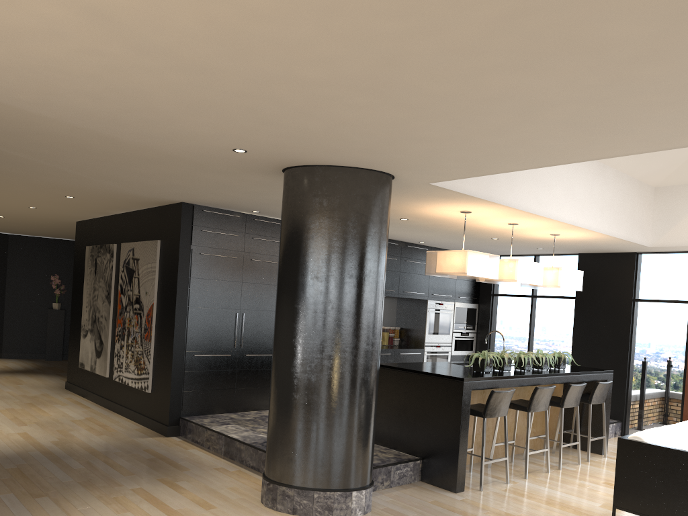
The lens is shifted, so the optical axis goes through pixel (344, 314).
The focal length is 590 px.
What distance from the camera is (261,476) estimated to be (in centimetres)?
561

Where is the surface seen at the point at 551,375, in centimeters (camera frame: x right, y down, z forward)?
(228, 67, 651)

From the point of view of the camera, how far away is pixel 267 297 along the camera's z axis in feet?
25.2

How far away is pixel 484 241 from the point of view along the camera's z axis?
8704 mm

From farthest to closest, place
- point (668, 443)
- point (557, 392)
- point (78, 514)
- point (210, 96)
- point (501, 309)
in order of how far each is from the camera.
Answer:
point (501, 309), point (557, 392), point (668, 443), point (78, 514), point (210, 96)

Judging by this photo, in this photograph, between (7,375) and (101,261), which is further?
(7,375)

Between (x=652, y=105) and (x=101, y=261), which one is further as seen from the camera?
(x=101, y=261)

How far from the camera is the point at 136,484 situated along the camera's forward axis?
16.8 feet

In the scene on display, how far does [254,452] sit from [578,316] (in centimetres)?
594

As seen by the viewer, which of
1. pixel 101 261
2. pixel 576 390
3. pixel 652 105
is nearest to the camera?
pixel 652 105

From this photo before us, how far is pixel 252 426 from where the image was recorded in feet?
22.0

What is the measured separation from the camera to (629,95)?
2.78 metres

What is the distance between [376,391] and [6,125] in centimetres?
330

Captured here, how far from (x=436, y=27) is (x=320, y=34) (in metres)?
0.46

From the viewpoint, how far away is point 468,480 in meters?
5.95

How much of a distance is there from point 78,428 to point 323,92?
5.62 m

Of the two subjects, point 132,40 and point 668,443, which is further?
point 668,443

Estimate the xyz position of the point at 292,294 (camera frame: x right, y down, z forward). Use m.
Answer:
(-0.41, -0.16, 4.68)

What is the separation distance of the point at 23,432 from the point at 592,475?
20.8 feet

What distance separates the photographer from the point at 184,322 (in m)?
6.95

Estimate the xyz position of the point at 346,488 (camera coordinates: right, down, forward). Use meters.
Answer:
(0.02, 1.36, 4.66)

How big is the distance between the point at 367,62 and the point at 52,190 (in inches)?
209

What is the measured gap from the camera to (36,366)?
39.7ft
